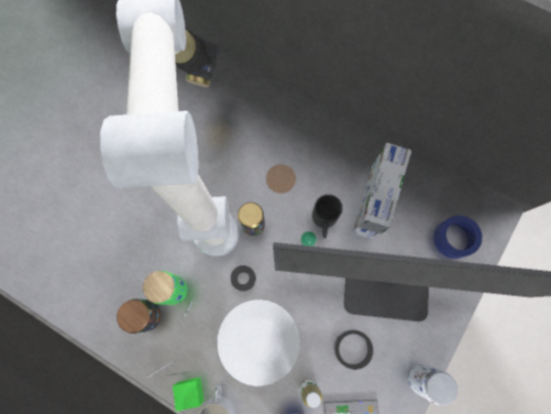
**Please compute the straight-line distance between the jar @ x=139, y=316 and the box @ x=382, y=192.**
0.658 meters.

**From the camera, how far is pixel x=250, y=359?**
1.061 meters.

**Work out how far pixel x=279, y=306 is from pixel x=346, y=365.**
0.222 meters.

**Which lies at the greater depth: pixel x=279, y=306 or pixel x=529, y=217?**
Pixel x=529, y=217.

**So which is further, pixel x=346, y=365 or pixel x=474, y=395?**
Pixel x=474, y=395.

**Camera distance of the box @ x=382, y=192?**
0.999 meters.

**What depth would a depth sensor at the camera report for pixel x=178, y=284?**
1.012 meters.

